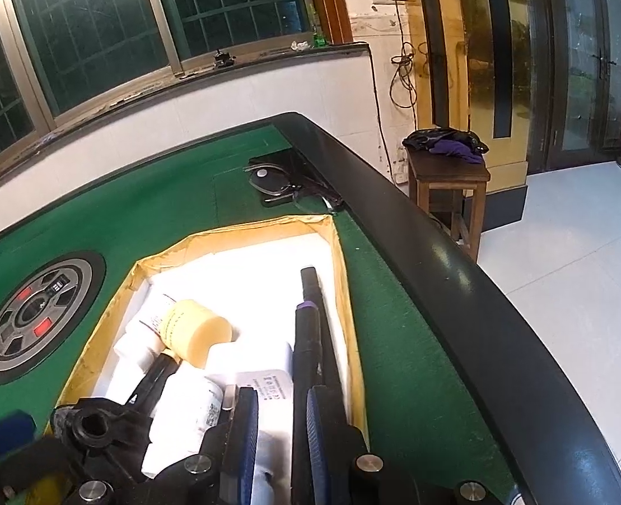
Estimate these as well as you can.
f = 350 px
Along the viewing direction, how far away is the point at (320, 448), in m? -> 0.08
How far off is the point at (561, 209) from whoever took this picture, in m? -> 1.63
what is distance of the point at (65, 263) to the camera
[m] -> 0.40
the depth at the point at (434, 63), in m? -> 1.29
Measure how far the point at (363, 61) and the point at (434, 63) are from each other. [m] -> 0.31
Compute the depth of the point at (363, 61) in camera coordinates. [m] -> 1.33
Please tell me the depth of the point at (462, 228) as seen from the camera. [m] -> 1.35
